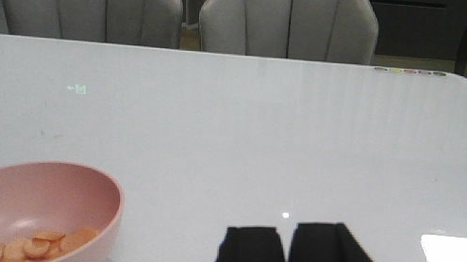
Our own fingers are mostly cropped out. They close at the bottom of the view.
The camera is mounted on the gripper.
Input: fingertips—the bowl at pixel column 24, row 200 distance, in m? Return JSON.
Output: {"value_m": 0.33}
